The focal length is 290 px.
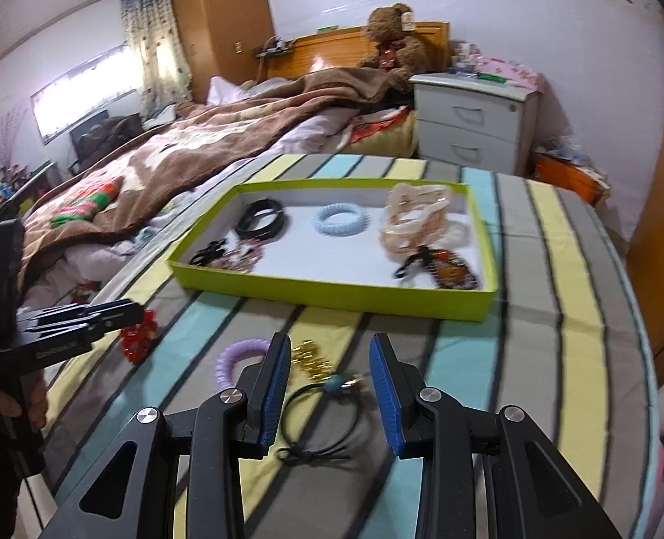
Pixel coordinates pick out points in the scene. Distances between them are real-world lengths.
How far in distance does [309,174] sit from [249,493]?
39.2cm

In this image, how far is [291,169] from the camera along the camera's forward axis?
429mm

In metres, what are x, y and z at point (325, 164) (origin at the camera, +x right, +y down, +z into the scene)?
(-0.009, -0.164, 0.425)

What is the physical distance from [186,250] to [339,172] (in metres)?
0.241

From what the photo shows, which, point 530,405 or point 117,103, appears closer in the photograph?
point 530,405

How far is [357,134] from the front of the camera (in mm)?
855

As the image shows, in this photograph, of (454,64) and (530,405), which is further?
(454,64)

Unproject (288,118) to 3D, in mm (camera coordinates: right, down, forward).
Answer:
(-140, -488, 817)

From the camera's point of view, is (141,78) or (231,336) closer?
(231,336)

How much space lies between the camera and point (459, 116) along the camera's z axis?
76.9 cm

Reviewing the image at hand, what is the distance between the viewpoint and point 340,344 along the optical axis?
19.3 cm

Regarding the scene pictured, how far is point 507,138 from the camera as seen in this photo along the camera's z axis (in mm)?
692

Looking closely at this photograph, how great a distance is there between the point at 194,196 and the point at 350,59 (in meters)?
1.367

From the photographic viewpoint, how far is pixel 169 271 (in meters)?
0.279

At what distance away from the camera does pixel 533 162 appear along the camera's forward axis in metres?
0.863

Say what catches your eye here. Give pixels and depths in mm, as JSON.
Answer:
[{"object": "teal bead", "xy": [334, 384], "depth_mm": 160}, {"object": "dresser", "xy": [473, 127], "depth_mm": 758}]

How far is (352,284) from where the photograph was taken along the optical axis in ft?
0.614

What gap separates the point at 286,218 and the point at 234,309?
0.129 meters
